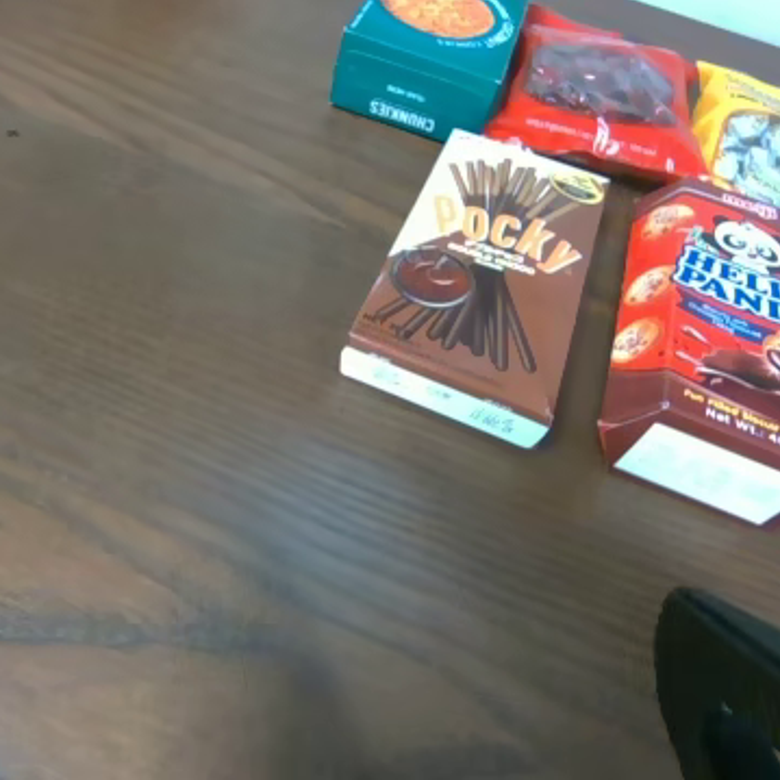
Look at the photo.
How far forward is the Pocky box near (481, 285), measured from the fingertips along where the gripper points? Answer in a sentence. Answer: Ignoring sideways offset, the Pocky box near (481, 285) is ahead of the fingertips along the tool axis by 0.185 meters.
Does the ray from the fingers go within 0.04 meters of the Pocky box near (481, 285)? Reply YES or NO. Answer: NO
